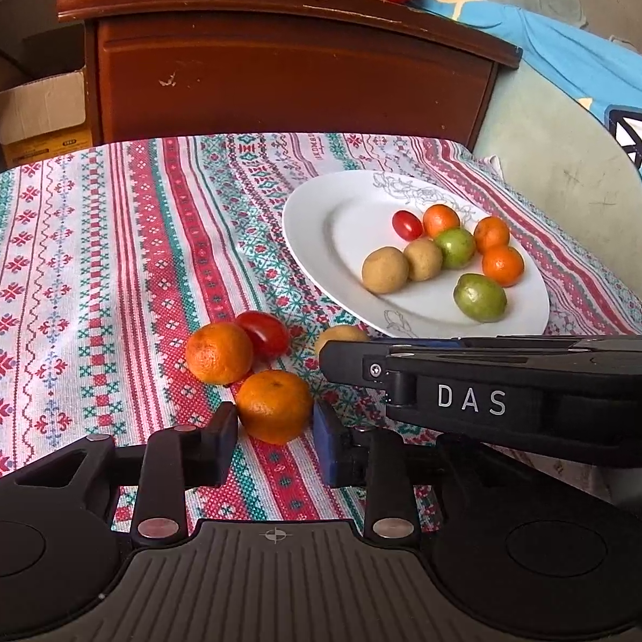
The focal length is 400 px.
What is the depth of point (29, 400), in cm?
16.4
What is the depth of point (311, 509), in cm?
15.0
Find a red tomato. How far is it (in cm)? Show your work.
Position in the image: (271, 340)
Edges: (251, 311), (280, 355)
Apparent span = √((280 - 251)² + (355 - 311)²) = 53 px
True span ≈ 2.7 cm
Distance from the camera = focal length × true span / apparent span = 400 × 2.7 / 53 = 20.4 cm
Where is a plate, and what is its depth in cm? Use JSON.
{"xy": [337, 218], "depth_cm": 28.9}
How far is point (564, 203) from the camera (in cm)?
35.2
